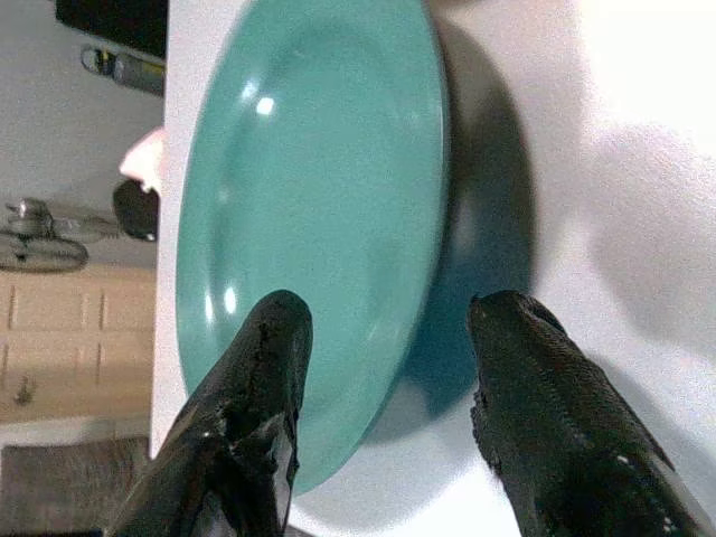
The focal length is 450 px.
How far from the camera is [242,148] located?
24.6 centimetres

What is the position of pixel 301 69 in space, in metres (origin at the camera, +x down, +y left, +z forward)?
(-0.088, 0.026, 0.205)

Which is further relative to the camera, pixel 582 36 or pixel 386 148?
pixel 386 148

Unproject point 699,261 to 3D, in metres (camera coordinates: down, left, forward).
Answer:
(-0.001, -0.071, 0.093)

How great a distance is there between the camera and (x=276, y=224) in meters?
0.23

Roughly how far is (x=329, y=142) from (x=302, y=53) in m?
0.04

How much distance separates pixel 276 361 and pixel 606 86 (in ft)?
0.34

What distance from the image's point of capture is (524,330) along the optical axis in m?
0.08

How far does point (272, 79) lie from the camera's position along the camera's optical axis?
223 mm

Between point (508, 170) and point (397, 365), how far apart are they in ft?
0.21

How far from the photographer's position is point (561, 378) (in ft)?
0.22

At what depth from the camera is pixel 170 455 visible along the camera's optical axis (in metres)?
0.06

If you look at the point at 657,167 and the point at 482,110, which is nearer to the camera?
the point at 657,167

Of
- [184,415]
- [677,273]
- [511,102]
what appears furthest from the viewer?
[511,102]

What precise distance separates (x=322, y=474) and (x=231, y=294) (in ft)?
0.45

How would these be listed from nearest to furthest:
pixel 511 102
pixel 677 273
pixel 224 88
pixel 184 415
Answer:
pixel 184 415 < pixel 677 273 < pixel 511 102 < pixel 224 88

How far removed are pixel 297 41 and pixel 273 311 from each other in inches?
6.09

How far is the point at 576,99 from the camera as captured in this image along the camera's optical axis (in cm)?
11.7

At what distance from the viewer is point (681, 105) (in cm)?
9.8

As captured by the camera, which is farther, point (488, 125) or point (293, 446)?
point (488, 125)

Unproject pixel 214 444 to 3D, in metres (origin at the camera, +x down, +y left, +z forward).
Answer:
(0.024, 0.019, 0.060)

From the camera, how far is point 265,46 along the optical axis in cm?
21.4
